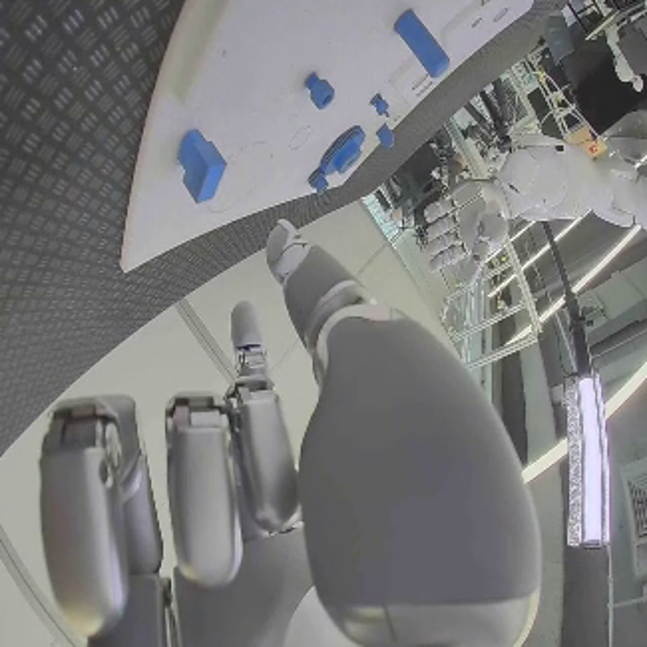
distance between the spot at pixel (76, 287) and the spot at pixel (130, 196) (m): 0.064
camera depth of the spot at pixel (154, 247) (m): 0.178
the spot at pixel (76, 287) observed depth (m): 0.131
the spot at pixel (92, 323) distance from lens (m): 0.174
viewer distance to the spot at pixel (510, 397) (m): 2.696
camera depth of the spot at pixel (176, 210) (m): 0.167
the spot at pixel (92, 323) / the spot at pixel (154, 247) distance (m): 0.078
